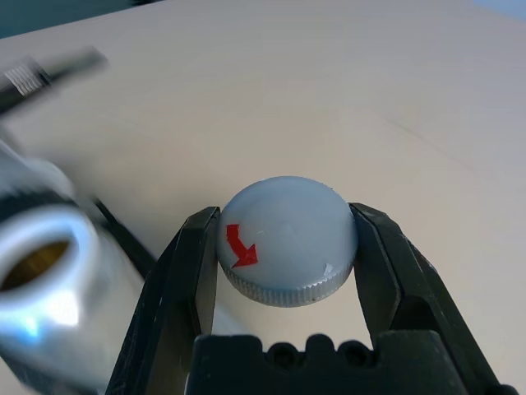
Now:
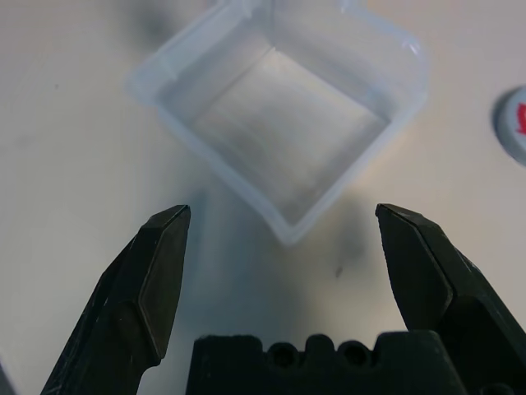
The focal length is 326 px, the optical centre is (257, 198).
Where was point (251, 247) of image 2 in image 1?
out of view
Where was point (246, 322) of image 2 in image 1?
out of view
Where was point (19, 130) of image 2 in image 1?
out of view
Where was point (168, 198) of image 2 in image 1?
out of view
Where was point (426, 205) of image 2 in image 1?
out of view
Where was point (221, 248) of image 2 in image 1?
out of view
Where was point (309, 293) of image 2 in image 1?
out of view
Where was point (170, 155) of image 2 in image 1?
out of view
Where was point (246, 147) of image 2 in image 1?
out of view
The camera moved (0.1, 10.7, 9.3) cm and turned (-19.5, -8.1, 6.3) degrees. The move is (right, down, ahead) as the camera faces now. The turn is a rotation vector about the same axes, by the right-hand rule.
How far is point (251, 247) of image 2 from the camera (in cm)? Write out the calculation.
Match in image 1: out of view, so can't triangulate
Estimated depth ≈ 15.4 cm
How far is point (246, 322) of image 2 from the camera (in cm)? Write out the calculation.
Match in image 1: out of view, so can't triangulate
Estimated depth ≈ 14.3 cm
